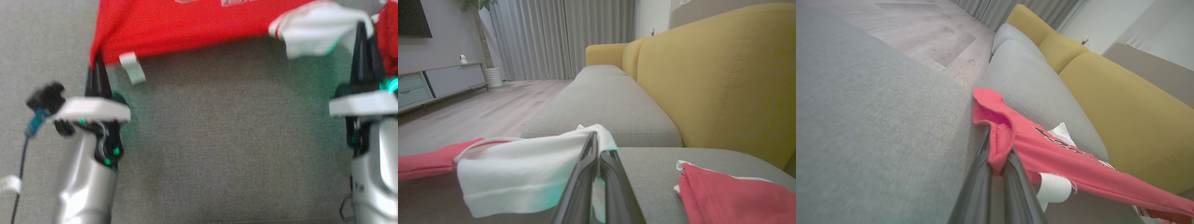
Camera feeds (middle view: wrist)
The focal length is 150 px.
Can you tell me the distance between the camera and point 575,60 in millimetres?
3398

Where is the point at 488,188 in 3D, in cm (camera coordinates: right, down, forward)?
(-7.7, 4.5, 10.5)

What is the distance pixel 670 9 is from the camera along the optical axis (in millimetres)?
1379

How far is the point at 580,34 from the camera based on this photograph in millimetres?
3177

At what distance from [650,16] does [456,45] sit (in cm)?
293.7

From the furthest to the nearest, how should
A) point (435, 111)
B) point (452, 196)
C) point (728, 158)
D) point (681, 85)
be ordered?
point (435, 111) > point (681, 85) > point (728, 158) > point (452, 196)

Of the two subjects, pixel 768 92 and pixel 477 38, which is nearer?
pixel 768 92

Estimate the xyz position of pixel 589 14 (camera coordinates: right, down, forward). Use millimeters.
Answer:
(-157, -2200, 3016)

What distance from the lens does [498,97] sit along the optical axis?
88.88 inches

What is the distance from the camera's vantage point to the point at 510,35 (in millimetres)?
3243

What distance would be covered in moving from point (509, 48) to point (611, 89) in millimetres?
3529

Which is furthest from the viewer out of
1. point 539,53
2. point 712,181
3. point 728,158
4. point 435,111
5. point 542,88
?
point 539,53

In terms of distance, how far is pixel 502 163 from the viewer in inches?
4.42

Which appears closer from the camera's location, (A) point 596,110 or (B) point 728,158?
(B) point 728,158

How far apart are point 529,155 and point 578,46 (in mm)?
3600

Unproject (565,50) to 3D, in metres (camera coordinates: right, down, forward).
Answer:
(-0.707, -1.596, 3.325)

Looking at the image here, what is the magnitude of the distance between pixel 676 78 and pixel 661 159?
44.1 centimetres

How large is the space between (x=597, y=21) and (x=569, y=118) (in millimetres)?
3267

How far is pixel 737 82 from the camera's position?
1.177ft

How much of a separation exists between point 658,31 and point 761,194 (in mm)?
1947

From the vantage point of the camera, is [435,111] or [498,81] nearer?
[435,111]

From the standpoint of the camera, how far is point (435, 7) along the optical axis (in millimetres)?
1942

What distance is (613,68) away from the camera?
78.32 inches
